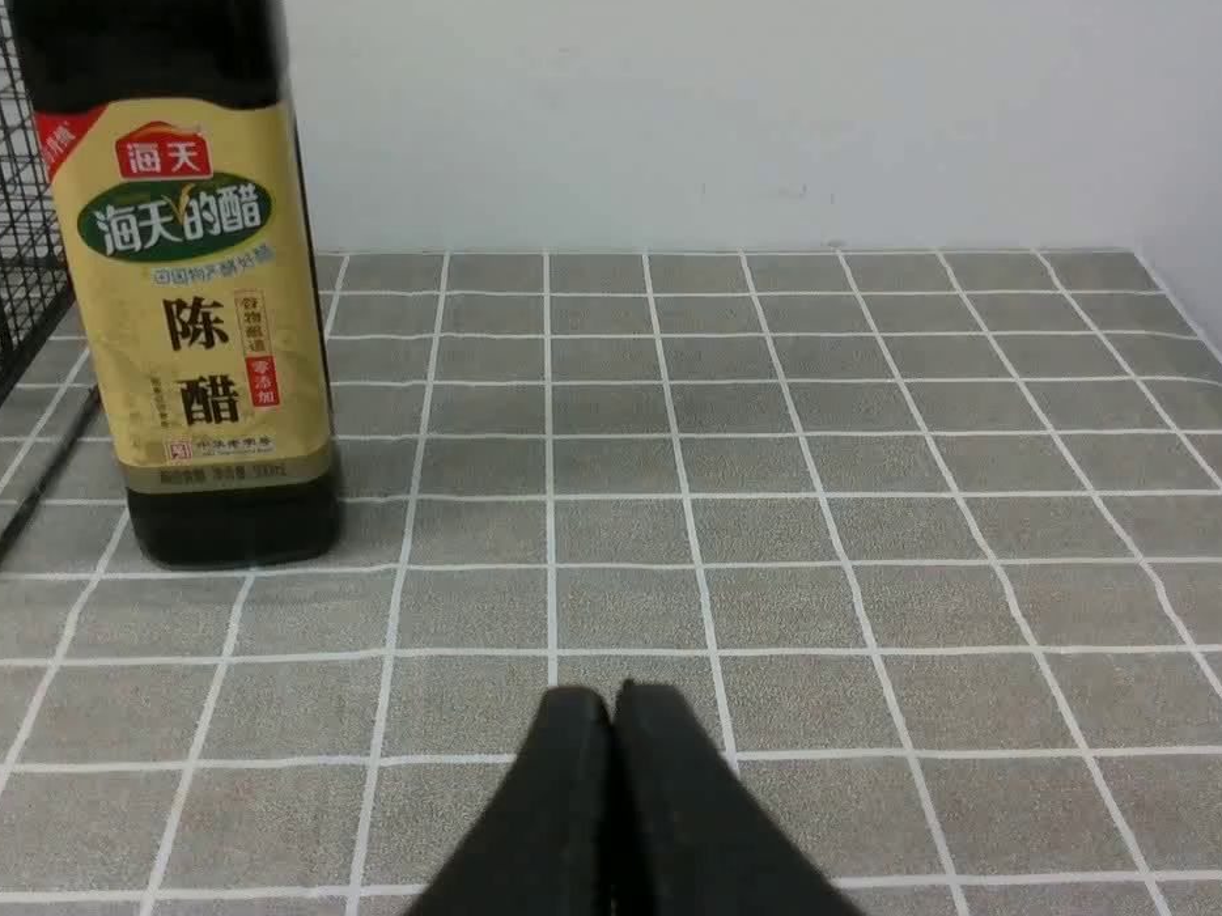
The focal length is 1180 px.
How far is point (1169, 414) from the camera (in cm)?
47.6
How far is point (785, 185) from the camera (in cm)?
56.6
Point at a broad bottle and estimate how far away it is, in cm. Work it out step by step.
Location: (149, 47)
Edges: (73, 276), (311, 246)
Apparent size = √((311 − 73)² + (276 − 246)²) = 240 px
Real size ≈ 6.3 cm
Distance = focal length × real size ÷ apparent size = 1180 × 6.3 ÷ 240 = 31.0 cm
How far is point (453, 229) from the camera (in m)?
0.577
